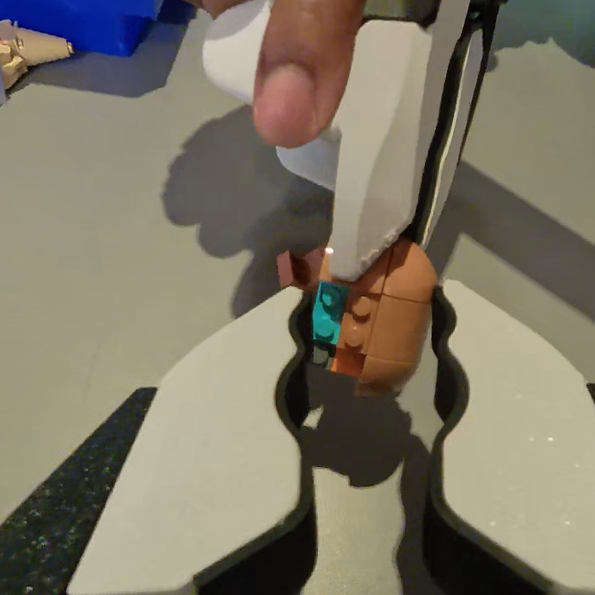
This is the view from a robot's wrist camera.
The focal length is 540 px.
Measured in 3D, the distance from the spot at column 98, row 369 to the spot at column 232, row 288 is 2.2 inches.
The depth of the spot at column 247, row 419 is 3.4 inches.
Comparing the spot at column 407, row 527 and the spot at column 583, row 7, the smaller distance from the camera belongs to the spot at column 407, row 527.
